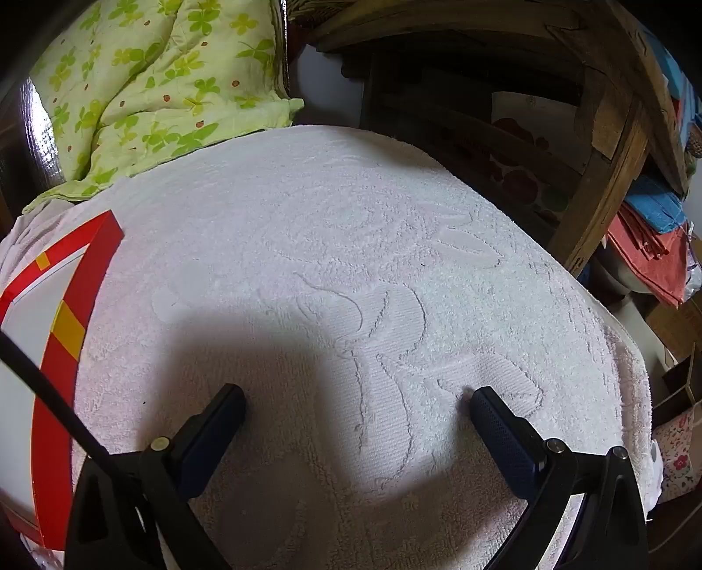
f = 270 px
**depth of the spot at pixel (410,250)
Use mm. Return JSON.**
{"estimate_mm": 166}

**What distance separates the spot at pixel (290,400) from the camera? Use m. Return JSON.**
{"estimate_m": 0.105}

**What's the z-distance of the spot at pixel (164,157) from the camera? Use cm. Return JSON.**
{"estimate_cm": 34.4}

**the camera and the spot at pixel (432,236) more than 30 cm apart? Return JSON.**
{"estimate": false}

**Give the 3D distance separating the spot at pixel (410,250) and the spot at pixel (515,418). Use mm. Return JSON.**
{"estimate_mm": 119}

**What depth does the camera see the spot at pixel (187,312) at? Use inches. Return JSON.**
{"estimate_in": 5.2}

